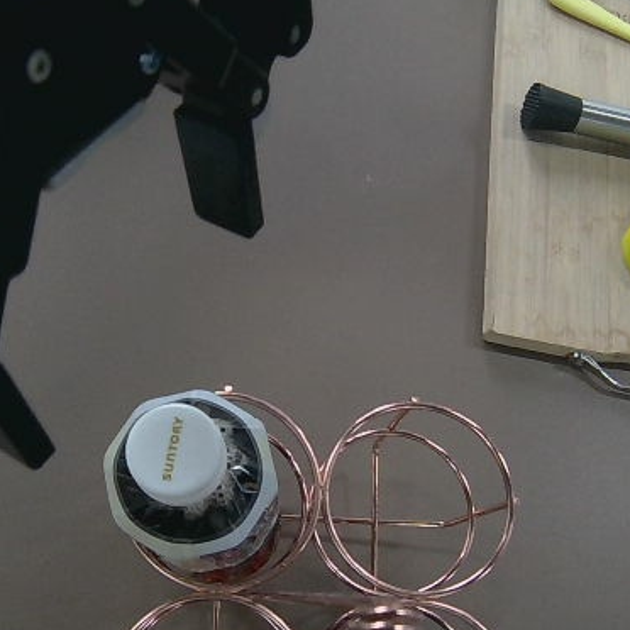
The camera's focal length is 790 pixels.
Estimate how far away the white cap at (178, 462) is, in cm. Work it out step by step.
Actual size: about 3.5 cm
Opposite edges: (160, 407), (192, 502)
Size in pixels = sqrt((192 - 160)^2 + (502 - 407)^2) = 100 px
Depth = focal length * actual size / size in pixels = 790 * 3.5 / 100 = 27.6 cm
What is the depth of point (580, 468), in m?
0.517
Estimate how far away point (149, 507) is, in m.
0.290
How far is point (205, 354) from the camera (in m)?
0.497
